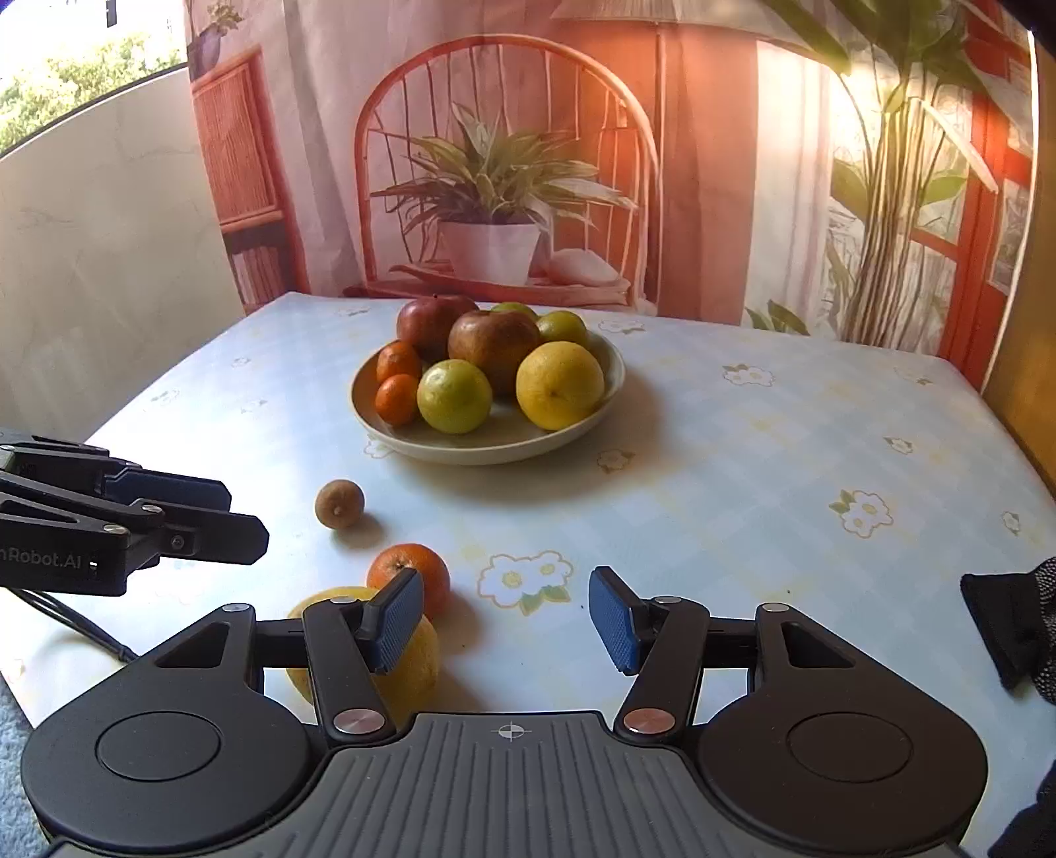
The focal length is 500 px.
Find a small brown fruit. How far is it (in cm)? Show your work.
Pixel: (338, 503)
Opposite edges: (339, 479), (339, 529)
Apparent size = 529 - 479 = 50 px
Physical size ~ 2.8 cm
Depth = focal length * physical size / apparent size = 500 * 2.8 / 50 = 28.0 cm
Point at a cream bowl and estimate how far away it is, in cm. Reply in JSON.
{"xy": [598, 412], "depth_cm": 29.8}
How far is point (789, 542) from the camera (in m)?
0.235
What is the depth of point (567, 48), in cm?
40.5
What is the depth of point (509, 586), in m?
0.235
